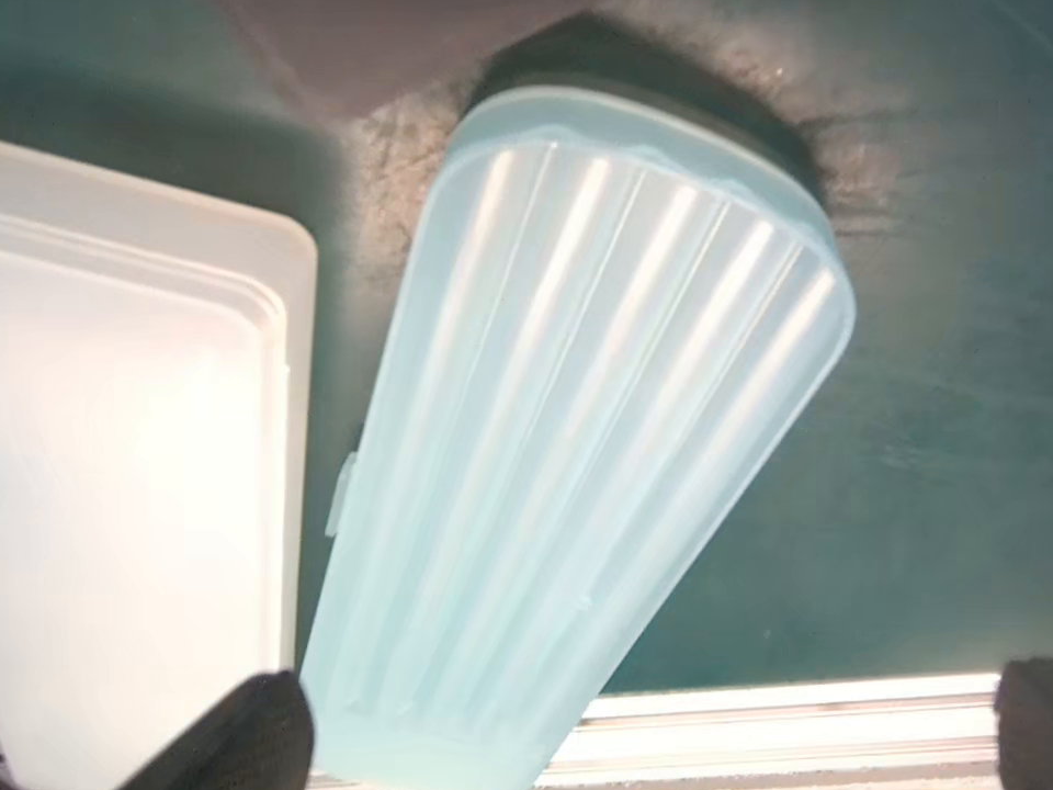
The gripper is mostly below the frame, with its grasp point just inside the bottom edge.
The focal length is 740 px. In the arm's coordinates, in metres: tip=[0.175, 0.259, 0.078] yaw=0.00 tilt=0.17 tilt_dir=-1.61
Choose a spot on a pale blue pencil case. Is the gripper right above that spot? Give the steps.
Pale blue pencil case: at (578, 425)
Going straight down, the gripper lands at: (644, 422)
Offset right in the picture ≈ -0.012 m
Offset up in the picture ≈ -0.001 m
Picture right, in the arm's axes = (cos(yaw), sin(yaw)) = (cos(0.00), sin(0.00)) = (1.000, 0.000)
Picture up, in the arm's axes = (-sin(yaw), cos(yaw)) = (0.000, 1.000)
Move = offset right · picture right + offset up · picture up = -0.012 · (1.000, 0.000) + (-0.001) · (0.000, 1.000) = (-0.012, -0.001) m
Goal = tip + move = (0.175, 0.259) + (-0.012, -0.001) = (0.163, 0.258) m
Length of the move = √((-0.012)² + (-0.001)²) = 0.012 m
Lined up (within 0.02 m)? 0.012 < 0.02, so yes
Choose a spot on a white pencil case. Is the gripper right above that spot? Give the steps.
White pencil case: at (67, 413)
Going straight down, the gripper lands at: (644, 422)
Offset right in the picture ≈ -0.103 m
Offset up in the picture ≈ 0.006 m
Picture right, in the arm's axes = (cos(yaw), sin(yaw)) = (cos(0.00), sin(0.00)) = (1.000, 0.000)
Picture up, in the arm's axes = (-sin(yaw), cos(yaw)) = (0.000, 1.000)
Move = offset right · picture right + offset up · picture up = -0.103 · (1.000, 0.000) + 0.006 · (0.000, 1.000) = (-0.103, 0.006) m
Goal = tip + move = (0.175, 0.259) + (-0.103, 0.006) = (0.072, 0.265) m
Length of the move = √((-0.103)² + 0.006²) = 0.103 m
Lined up (within 0.02 m)? 0.103 ≥ 0.02, so no
